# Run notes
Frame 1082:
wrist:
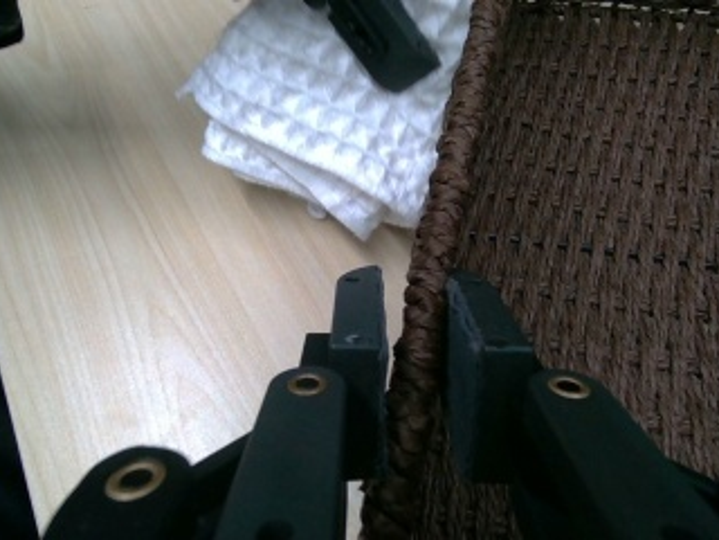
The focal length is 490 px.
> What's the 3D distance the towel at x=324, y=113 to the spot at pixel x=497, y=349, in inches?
5.9
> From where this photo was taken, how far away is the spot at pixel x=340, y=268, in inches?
9.3
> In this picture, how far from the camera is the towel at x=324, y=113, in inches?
7.8
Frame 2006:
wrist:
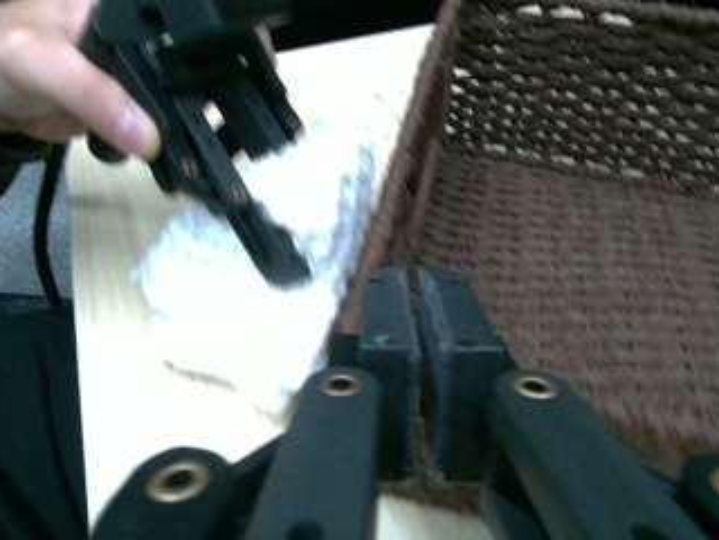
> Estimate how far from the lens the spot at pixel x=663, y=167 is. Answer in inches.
12.7
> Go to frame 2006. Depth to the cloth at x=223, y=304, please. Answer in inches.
9.0
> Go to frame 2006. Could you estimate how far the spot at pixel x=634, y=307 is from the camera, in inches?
10.8
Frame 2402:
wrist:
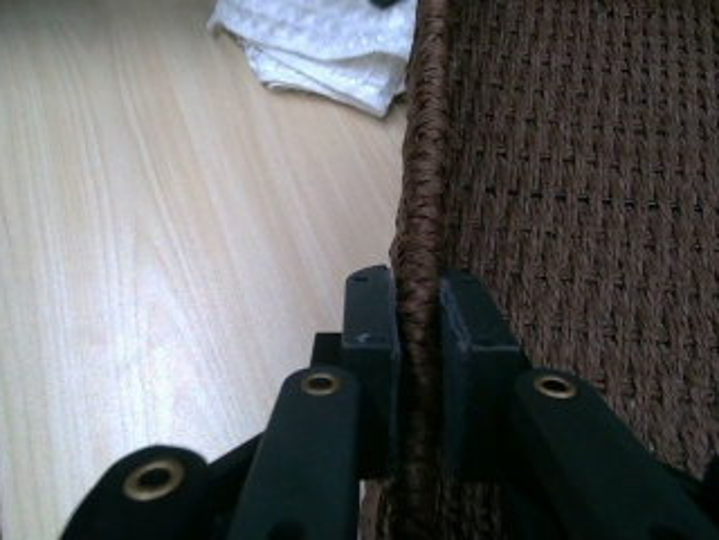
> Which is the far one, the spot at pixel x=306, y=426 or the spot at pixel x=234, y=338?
spot at pixel x=234, y=338
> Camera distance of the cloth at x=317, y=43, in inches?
10.9
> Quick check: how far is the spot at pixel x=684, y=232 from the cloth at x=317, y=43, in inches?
8.5
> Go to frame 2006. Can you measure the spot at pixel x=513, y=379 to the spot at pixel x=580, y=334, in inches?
8.6
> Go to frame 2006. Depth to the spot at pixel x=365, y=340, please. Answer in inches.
3.0
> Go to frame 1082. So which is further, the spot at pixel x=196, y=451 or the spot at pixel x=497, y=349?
spot at pixel x=196, y=451
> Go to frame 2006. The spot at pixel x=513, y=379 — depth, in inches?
2.8
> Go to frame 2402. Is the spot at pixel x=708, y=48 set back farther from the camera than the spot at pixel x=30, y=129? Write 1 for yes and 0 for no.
1
